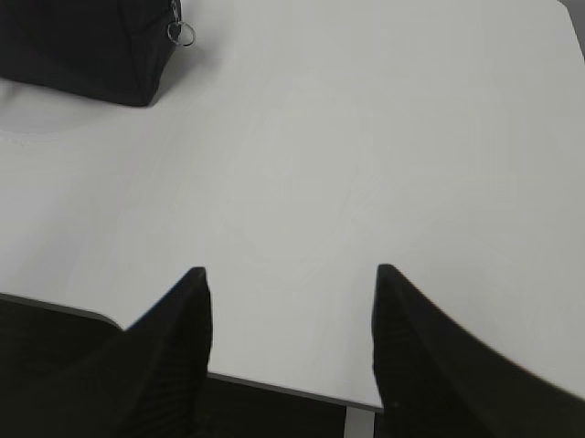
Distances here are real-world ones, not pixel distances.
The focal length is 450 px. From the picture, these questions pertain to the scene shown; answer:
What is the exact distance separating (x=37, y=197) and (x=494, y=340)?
1.296 feet

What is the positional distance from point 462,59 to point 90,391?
1.857ft

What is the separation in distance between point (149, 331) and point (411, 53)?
0.53 m

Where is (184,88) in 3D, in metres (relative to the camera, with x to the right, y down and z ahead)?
(-0.117, -0.121, 0.479)

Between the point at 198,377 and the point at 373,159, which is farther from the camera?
the point at 373,159

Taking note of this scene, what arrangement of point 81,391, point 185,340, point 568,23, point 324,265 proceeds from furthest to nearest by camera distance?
point 568,23
point 324,265
point 185,340
point 81,391

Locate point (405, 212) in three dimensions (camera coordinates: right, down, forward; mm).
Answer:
(102, 9, 411)

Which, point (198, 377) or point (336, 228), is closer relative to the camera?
point (198, 377)

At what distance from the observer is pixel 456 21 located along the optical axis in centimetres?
58.4

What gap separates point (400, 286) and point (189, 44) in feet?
1.57

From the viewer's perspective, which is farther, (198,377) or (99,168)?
(99,168)

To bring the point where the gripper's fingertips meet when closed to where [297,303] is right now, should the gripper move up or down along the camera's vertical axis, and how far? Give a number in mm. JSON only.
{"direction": "down", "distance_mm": 54}

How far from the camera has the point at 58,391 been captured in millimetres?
66

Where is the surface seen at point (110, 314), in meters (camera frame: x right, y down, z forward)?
(-0.138, 0.084, 0.338)

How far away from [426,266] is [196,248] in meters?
0.20

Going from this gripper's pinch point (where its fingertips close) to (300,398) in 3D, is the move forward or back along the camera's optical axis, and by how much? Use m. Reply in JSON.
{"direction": "forward", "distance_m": 0.217}

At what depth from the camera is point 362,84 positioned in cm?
50.5

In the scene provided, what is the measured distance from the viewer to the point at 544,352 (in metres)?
0.35

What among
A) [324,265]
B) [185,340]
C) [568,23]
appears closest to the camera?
[185,340]

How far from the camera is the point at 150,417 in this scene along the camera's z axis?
0.07m

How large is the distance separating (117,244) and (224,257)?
8.8cm

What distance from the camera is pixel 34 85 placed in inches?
18.26

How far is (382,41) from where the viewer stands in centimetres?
55.0

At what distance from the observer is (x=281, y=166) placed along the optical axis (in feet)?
1.41

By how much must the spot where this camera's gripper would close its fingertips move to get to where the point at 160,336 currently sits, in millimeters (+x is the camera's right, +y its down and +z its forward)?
(-23, -1, -38)

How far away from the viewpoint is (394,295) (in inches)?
3.89

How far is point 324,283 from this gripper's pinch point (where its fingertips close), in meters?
0.25
